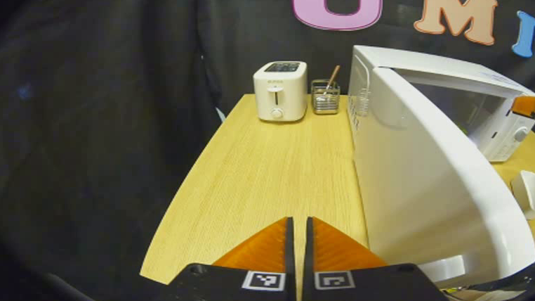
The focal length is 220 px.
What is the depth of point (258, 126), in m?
0.582
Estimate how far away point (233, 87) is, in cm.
73.7
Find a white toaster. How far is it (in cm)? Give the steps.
Location: (280, 79)
Edge pixels: (254, 92), (307, 90)
Span in pixels = sqrt((307 - 254)^2 + (92 - 90)^2) = 53 px
Real span ≈ 13.4 cm
Depth = focal length * real span / span in pixels = 220 * 13.4 / 53 = 55.6 cm
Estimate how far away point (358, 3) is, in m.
0.545
